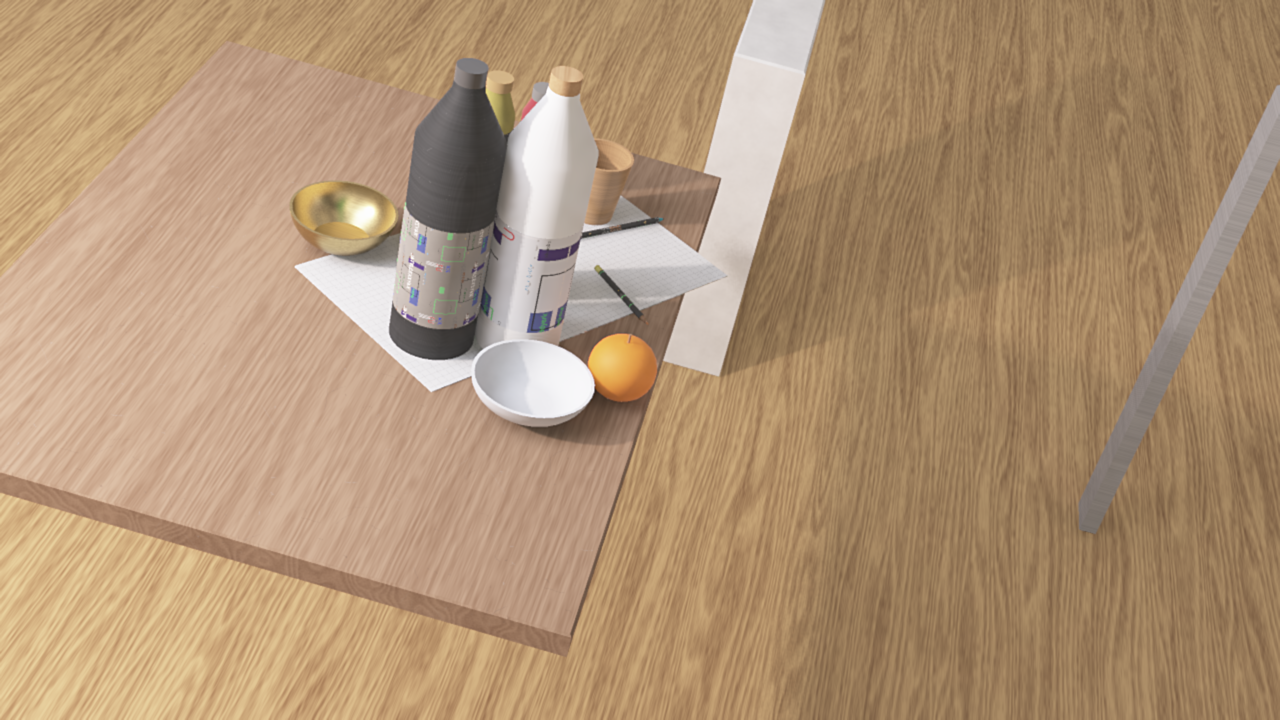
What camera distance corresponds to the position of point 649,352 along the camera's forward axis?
5.533ft

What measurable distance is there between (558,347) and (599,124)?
7.590ft

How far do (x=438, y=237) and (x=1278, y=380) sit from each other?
2.580m

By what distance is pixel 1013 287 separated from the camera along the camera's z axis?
373.9 cm

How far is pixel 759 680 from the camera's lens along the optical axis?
2.650 metres

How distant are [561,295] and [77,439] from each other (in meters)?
0.481

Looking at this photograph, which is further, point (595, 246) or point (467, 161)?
point (595, 246)

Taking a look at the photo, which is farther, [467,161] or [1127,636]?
[1127,636]

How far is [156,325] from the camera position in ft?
5.446

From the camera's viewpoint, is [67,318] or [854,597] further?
[854,597]

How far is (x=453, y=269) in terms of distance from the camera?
163.5cm

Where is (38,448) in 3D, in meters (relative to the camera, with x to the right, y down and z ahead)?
(-0.532, 0.078, 1.493)

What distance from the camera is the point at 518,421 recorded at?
161.8 centimetres

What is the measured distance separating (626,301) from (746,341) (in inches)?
61.05

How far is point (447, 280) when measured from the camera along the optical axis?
5.385ft

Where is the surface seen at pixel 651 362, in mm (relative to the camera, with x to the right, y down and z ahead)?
(11, 2, 1683)

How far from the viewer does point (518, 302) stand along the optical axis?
5.503 feet
